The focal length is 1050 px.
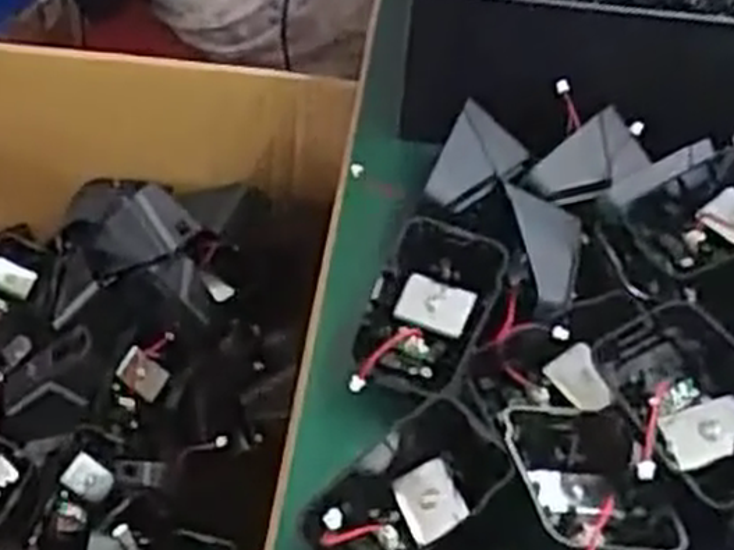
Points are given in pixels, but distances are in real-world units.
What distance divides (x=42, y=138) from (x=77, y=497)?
28.0 centimetres

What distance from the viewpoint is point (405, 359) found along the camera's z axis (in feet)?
1.345

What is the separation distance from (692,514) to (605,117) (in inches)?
7.85

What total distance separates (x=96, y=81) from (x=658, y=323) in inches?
17.52

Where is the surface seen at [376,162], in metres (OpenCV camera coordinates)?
(0.005, -0.055, 0.512)

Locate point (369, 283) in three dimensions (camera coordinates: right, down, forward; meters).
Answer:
(0.001, 0.003, 0.419)

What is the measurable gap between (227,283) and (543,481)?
0.363 m

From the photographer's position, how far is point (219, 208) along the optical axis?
2.228 ft

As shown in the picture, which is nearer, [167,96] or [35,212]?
[167,96]

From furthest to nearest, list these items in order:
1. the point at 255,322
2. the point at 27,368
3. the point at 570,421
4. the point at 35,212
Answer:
the point at 35,212
the point at 255,322
the point at 27,368
the point at 570,421

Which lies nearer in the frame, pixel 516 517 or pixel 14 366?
pixel 516 517

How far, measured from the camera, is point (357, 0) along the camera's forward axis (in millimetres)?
909

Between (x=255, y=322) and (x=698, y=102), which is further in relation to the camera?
(x=255, y=322)

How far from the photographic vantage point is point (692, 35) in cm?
45.4

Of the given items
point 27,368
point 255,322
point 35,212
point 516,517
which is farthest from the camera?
point 35,212

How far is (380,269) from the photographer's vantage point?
41.5cm

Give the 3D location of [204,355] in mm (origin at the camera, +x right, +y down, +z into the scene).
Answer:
(-97, 48, 625)

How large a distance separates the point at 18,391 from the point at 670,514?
0.414 meters

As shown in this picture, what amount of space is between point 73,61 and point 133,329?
0.200m

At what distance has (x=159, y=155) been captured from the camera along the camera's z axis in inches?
28.83

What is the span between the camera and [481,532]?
332 mm

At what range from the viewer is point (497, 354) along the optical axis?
399 millimetres

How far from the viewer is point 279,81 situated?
2.263 ft
